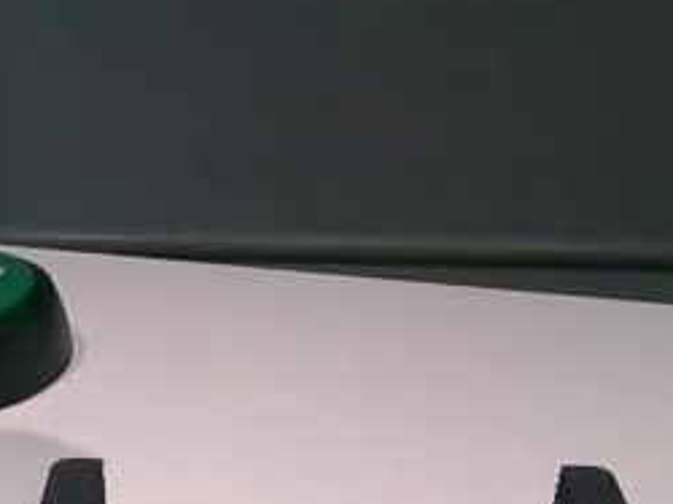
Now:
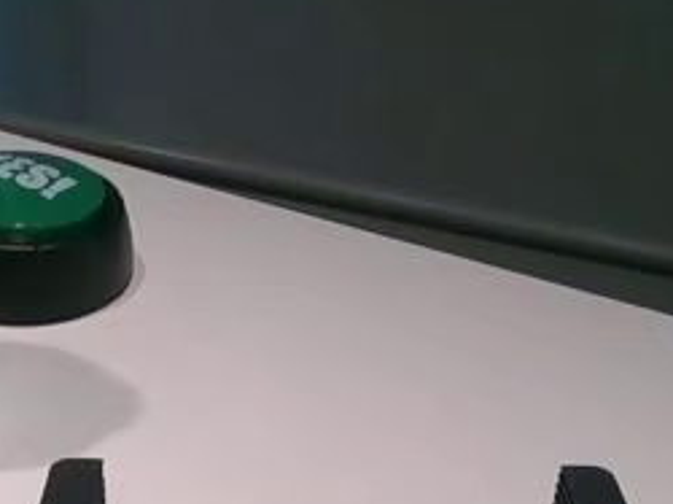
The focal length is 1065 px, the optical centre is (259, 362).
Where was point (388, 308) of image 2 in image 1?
[324, 338]
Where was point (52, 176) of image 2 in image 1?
out of view
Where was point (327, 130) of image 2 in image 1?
[239, 189]
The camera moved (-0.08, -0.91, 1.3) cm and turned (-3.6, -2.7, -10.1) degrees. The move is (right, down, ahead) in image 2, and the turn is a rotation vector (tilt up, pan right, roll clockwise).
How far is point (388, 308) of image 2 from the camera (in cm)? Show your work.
Same point in image 1: (324, 338)
Lens distortion: small
Corrected for the turn = (324, 338) rotated by (3.6, 2.7, 10.1) degrees = (384, 287)
Shift in y = 287 - 308 = -21 px
Pixels from centre = 287 - 362 = -75 px
Depth = (focal length · move down - pixels from centre · move ahead) / shift = (1065 · (-0.91) - (-75) · 1.3) / (-21) = (-969.15 - (-97.5)) / (-21) = -871.65 / (-21) = 41.5 cm
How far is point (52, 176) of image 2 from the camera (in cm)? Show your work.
Same point in image 1: out of view, so can't triangulate
Estimated depth ≈ 39.9 cm
